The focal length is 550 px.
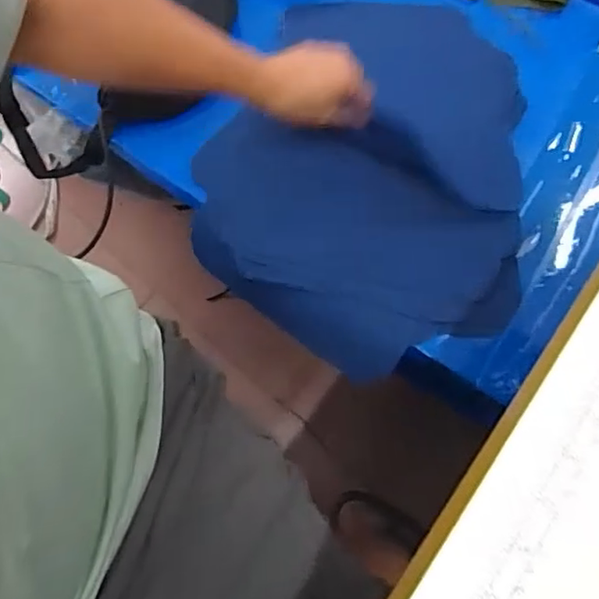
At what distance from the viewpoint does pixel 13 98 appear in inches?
27.24

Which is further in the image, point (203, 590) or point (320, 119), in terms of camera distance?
point (320, 119)

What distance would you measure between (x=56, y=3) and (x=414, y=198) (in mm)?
391

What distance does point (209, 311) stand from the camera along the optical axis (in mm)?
1088

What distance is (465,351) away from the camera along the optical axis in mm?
560

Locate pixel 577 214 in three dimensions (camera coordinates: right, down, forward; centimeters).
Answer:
(30.9, -10.0, 61.8)

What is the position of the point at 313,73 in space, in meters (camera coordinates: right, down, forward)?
(0.013, -0.202, 0.457)

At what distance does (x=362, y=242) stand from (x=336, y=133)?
0.122 metres

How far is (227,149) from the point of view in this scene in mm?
611

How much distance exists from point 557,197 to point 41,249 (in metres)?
0.534

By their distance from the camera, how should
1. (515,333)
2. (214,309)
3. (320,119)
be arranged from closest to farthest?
1. (320,119)
2. (515,333)
3. (214,309)

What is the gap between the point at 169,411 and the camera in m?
0.457

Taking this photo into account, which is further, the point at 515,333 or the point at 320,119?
the point at 515,333

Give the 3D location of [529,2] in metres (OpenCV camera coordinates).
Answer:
(0.325, -0.416, 0.709)

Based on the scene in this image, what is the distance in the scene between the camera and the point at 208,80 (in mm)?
431

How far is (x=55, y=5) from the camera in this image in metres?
0.316

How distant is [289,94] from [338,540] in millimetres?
613

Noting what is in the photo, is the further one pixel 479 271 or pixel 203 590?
pixel 479 271

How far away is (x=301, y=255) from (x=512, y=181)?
0.260 m

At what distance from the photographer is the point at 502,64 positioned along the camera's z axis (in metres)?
0.677

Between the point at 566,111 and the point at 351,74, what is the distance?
0.334m

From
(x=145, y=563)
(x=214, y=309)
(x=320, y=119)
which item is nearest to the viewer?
(x=145, y=563)

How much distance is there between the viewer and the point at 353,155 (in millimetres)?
580
